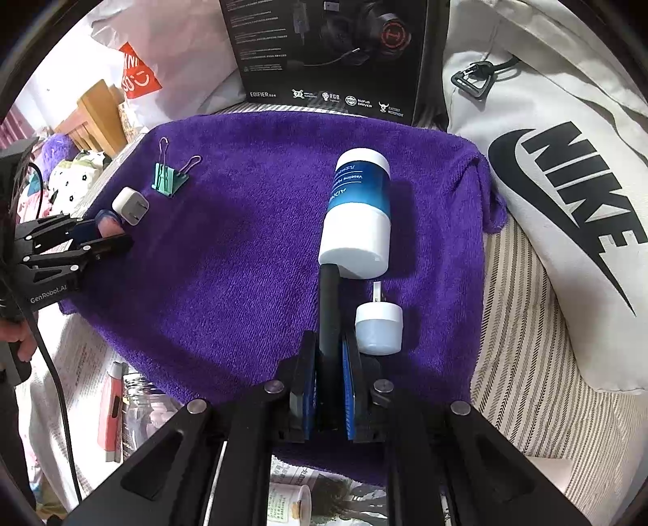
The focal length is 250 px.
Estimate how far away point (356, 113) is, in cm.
22.1
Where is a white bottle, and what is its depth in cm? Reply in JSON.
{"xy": [356, 231], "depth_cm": 11.4}
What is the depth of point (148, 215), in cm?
18.1
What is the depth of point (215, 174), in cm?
19.1
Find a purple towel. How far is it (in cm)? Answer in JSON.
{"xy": [212, 296], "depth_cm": 14.3}
